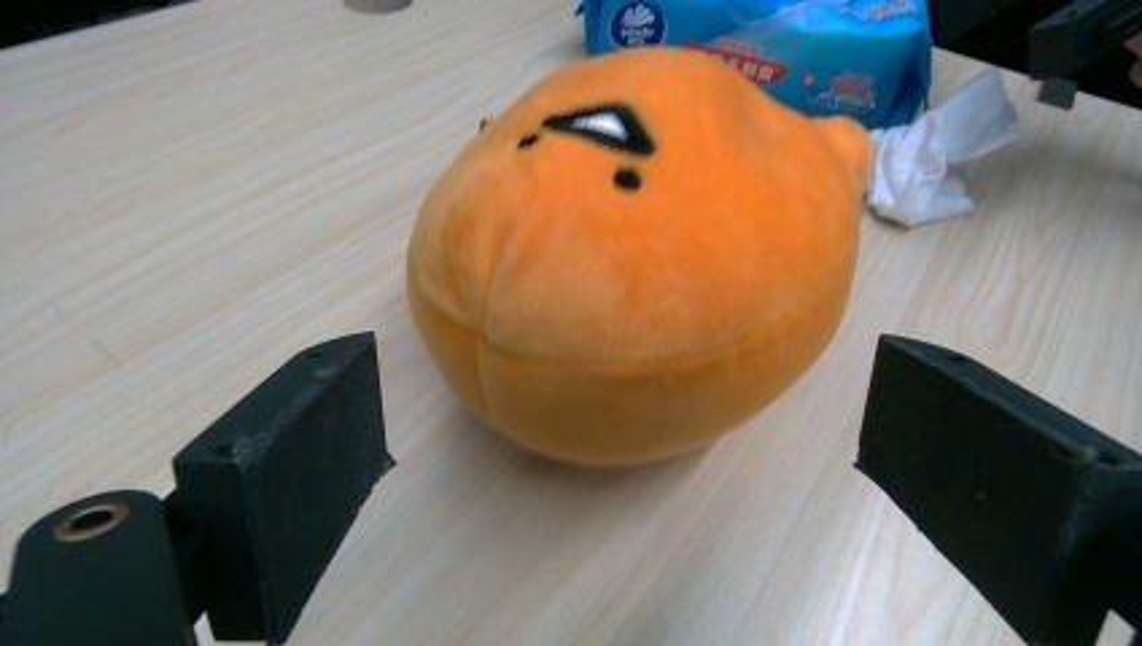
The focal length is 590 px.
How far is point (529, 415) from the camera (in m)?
0.135
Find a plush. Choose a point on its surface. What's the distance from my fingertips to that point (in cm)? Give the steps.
Where the fingertips would meet: pixel (620, 362), depth ≈ 11.4 cm
Plush: pixel (634, 257), depth ≈ 11.9 cm
Ahead = object depth - fingertip depth = 11.9 - 11.4 = 0.5 cm
Right of the fingertips ≈ 0.3 cm
Down from the fingertips ≈ -2.1 cm
Straight-line distance = √(ahead² + right² + down²) = √(0.5² + 0.3² + (-2.1)²) = 2.2 cm
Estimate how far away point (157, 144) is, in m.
0.295
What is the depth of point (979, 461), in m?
0.074
